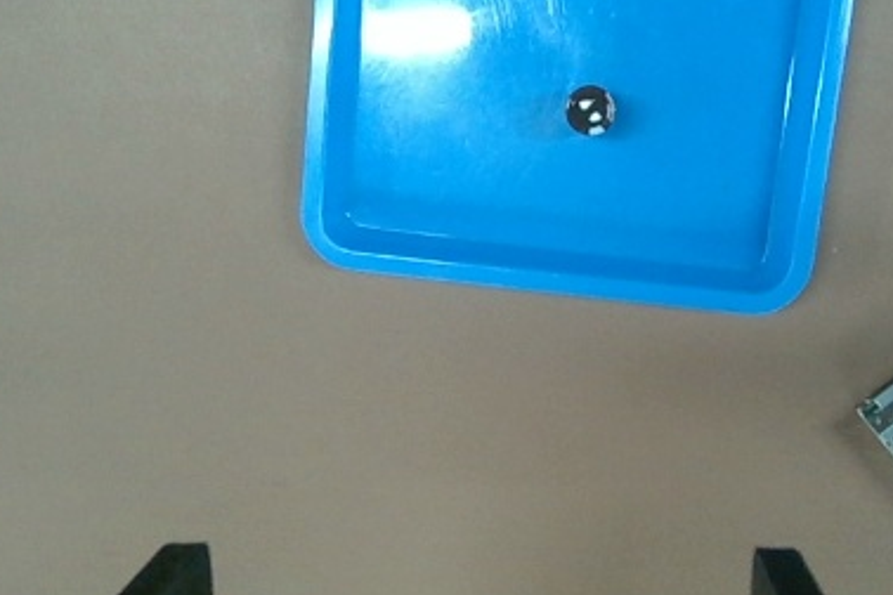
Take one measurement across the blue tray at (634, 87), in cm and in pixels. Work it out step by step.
Physical size ≈ 33.1 cm
Opposite edges: (313, 52), (835, 110)
Size in pixels = √((835 − 313)² + (110 − 52)²) = 525 px
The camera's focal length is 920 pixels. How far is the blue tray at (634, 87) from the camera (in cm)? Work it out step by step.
Depth = focal length × physical size / size in pixels = 920 × 33.1 / 525 = 58.0 cm
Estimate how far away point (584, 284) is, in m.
0.598
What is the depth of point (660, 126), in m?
0.605
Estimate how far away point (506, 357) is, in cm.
63.1
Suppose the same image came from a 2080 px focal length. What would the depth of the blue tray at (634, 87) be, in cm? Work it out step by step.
Depth = focal length × physical size / size in pixels = 2080 × 33.1 / 525 = 131.1 cm
